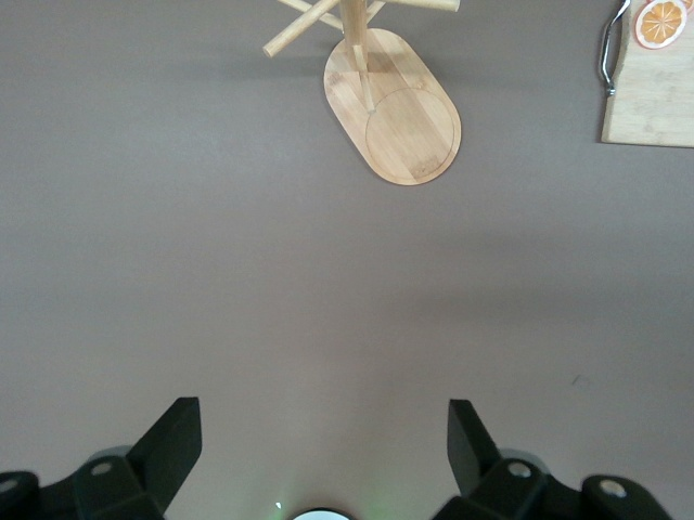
In this picture, how far from the camera is the point at (577, 64)? A rough figure will do.
About 56 centimetres.

Compute the depth of the point at (146, 348) in camera coordinates. A rough figure will do.
Depth: 65 centimetres.

Estimate the camera's range to the point at (617, 18). A rough figure will do.
Somewhere near 54 centimetres.

Say how far the point at (175, 270) is from the point at (617, 18). A rough figure will do.
About 70 centimetres apart.

Along the viewing direction, how far away is the point at (418, 284)? A rough figure will do.
62 centimetres or so.

